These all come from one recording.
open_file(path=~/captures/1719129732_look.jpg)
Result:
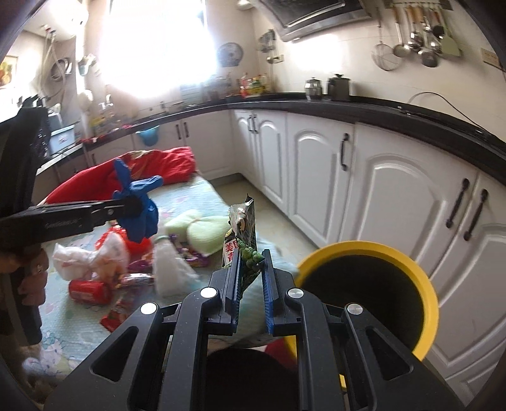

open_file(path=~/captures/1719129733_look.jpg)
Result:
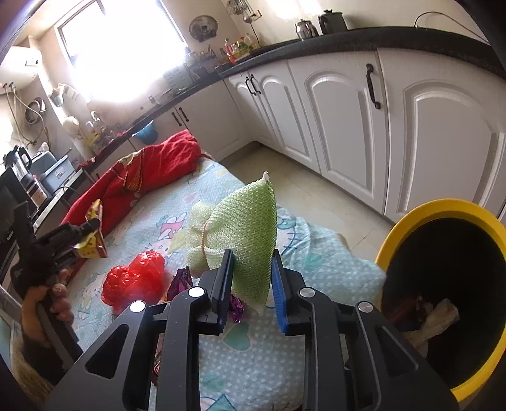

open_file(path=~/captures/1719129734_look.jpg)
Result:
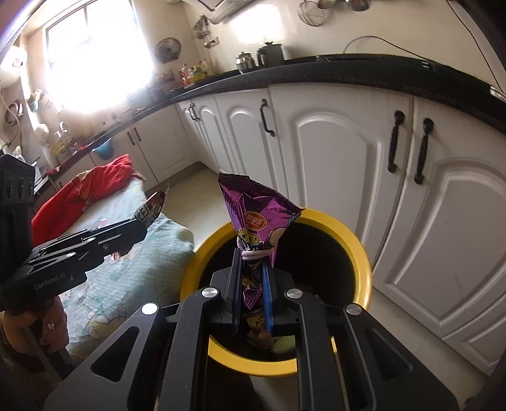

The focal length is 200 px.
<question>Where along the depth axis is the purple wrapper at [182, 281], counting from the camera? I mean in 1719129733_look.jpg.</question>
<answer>About 16.4 centimeters.</answer>
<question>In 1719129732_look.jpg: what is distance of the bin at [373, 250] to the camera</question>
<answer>About 31.1 centimeters.</answer>
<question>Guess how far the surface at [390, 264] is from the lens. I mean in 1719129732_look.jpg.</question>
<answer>About 28.9 centimeters.</answer>
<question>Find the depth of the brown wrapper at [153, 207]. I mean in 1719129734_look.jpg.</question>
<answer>About 14.9 centimeters.</answer>
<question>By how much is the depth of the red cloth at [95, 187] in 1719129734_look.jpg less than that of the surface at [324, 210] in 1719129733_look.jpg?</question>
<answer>41.8 centimeters.</answer>
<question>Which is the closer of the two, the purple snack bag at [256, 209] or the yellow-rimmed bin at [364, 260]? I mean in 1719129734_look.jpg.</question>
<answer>The purple snack bag.</answer>
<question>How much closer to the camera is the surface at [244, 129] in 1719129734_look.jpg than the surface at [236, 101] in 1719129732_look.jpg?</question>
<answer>85.6 centimeters.</answer>
